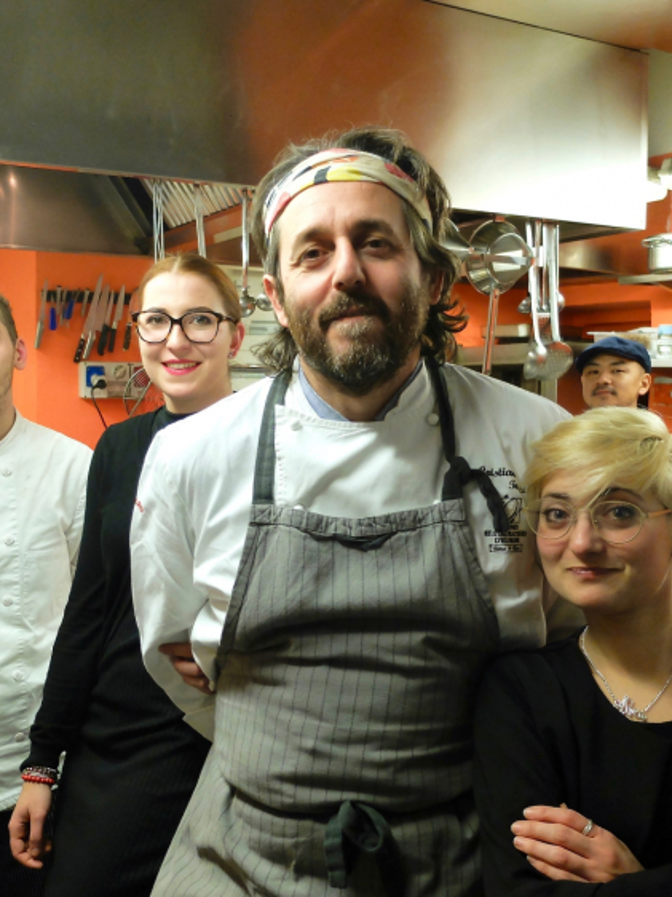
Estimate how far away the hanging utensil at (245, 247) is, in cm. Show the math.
Opposite edges: (241, 190), (248, 316)
Physical span ≈ 27.1 cm
Span in pixels = √((248 - 241)² + (316 - 190)²) = 126 px
Focal length ≈ 860 px
Distance from the camera = focal length × physical span / span in pixels = 860 × 27.1 / 126 = 185.0 cm
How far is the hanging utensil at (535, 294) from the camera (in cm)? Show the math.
Opposite edges: (536, 221), (535, 379)
Physical span ≈ 34.8 cm
Span in pixels = √((536 - 535)² + (379 - 221)²) = 158 px
Distance from the camera = focal length × physical span / span in pixels = 860 × 34.8 / 158 = 189.4 cm
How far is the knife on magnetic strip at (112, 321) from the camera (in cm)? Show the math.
Opposite edges: (123, 286), (101, 355)
Physical span ≈ 33.9 cm
Span in pixels = √((123 - 101)² + (355 - 286)²) = 72 px
Distance from the camera = focal length × physical span / span in pixels = 860 × 33.9 / 72 = 404.9 cm
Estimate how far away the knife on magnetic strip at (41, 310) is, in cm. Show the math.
Opposite edges: (46, 279), (37, 348)
Physical span ≈ 31.3 cm
Span in pixels = √((46 - 37)² + (348 - 279)²) = 70 px
Distance from the camera = focal length × physical span / span in pixels = 860 × 31.3 / 70 = 384.5 cm
